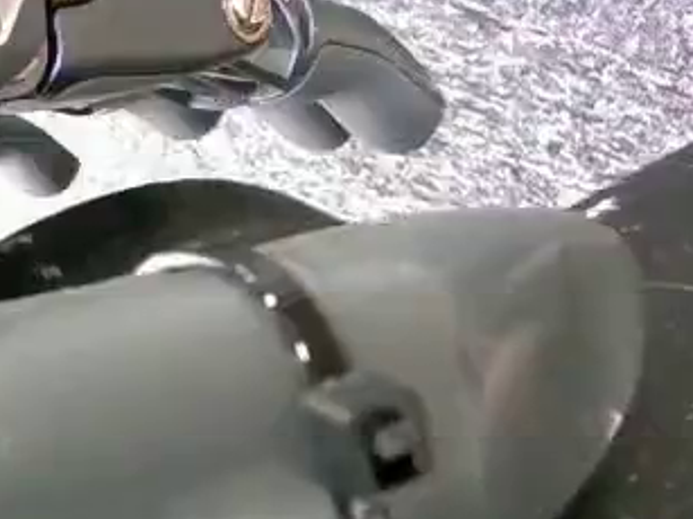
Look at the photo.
how far between the spot at (585,486) and the spot at (495,55)
[cm] Tell me briefly.
Best guess: 78.5cm.
The spot at (585,486) and the spot at (664,134): which is further from the camera? Tell me briefly.
The spot at (664,134) is the more distant one.
Check whether the distance from the camera to the spot at (495,55) is below 110cm.
yes
How far off is the spot at (617,19) from the spot at (664,134)? [cm] Tell me briefly.
About 9.3cm apart.
How far back from the lens is the spot at (617,19)? [cm] Tell me briefly.
It's about 76.8cm away.
